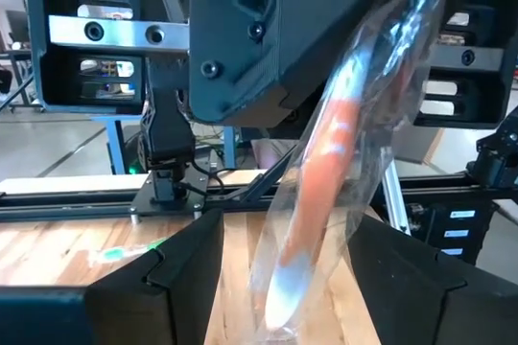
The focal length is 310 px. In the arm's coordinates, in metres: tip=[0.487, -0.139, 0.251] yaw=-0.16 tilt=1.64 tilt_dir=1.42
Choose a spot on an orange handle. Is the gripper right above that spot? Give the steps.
Orange handle: at (326, 172)
Spot straight below the gripper: (285, 229)
Error right in the image: about 0.008 m
Error up in the image: about -0.022 m (as if seen from straight overhead; perspective puts the point's pixel above the landing spot)
Image right, in the arm's axes = (cos(yaw), sin(yaw)) = (cos(-0.16), sin(-0.16)) = (0.987, -0.159)
Image up, in the arm's axes = (-sin(yaw), cos(yaw)) = (0.159, 0.987)
Move = error right * image right + error up * image up = 0.008 * (0.987, -0.159) + (-0.022) * (0.159, 0.987) = (0.004, -0.023) m
Goal = tip + move = (0.487, -0.139) + (0.004, -0.023) = (0.491, -0.162) m
Distance to move = sqrt(0.004^2 + (-0.023)^2) = 0.023 m
Lined up (within 0.02 m)? 0.023 >= 0.02, so no
